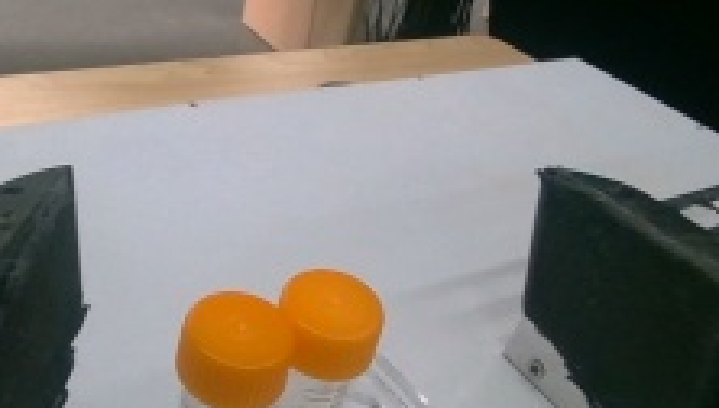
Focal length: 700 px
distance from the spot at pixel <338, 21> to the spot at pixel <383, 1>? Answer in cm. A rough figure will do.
about 13 centimetres

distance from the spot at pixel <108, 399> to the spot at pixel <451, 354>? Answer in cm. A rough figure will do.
about 15 centimetres

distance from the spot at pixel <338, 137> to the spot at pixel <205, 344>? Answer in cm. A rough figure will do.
about 34 centimetres

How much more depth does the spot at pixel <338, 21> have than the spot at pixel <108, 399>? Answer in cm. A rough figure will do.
about 167 centimetres

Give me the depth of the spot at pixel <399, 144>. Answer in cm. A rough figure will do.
about 46 centimetres

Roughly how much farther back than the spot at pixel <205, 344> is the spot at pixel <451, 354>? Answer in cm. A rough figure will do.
about 20 centimetres

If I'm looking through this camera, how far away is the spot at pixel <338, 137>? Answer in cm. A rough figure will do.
about 45 centimetres

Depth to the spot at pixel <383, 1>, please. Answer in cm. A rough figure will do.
about 193 centimetres

